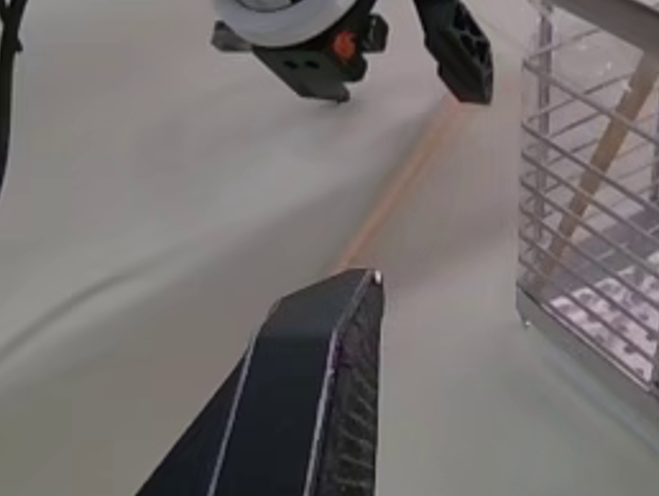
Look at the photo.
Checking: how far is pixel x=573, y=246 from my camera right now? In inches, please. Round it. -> 13 inches
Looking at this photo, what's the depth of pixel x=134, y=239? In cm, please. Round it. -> 41 centimetres
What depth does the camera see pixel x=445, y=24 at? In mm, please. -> 418 millimetres
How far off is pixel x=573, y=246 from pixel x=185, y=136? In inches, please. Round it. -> 8 inches
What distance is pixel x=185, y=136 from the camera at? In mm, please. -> 470 millimetres
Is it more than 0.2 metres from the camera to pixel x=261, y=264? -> Yes
